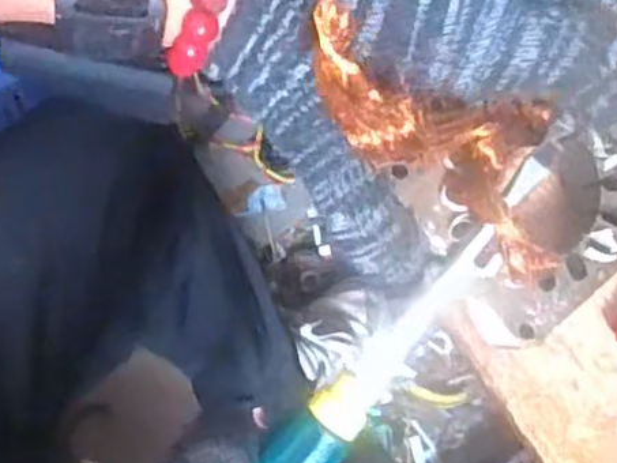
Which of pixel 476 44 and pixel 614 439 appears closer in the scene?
pixel 476 44

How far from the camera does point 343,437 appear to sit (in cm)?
28.7

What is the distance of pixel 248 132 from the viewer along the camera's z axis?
3.563ft

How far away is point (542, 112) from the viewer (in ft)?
0.976

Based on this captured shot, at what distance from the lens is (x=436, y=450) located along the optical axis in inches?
40.50

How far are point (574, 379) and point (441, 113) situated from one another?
111mm

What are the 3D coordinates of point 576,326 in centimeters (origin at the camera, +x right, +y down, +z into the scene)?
(9.8, 3.5, 32.6)

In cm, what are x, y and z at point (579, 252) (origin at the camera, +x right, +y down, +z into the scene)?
(9.3, 0.8, 30.5)

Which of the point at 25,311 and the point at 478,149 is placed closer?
the point at 478,149

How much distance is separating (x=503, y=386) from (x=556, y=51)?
4.66 inches

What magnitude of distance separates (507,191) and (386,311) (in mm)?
751

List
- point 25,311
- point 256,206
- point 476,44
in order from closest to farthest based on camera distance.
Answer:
1. point 476,44
2. point 25,311
3. point 256,206

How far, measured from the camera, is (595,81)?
29.0 cm

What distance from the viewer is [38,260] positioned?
46.7 cm

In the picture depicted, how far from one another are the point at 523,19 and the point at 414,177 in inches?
2.36

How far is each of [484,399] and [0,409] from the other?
2.298 feet

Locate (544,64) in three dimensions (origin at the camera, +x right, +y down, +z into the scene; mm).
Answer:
(74, -52, 283)

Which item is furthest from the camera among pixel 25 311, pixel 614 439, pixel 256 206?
pixel 256 206

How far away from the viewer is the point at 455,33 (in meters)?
0.285

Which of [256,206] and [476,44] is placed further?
[256,206]

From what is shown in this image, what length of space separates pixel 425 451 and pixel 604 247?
76.5 cm

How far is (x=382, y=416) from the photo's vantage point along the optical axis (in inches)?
40.52

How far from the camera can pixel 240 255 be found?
0.737 m
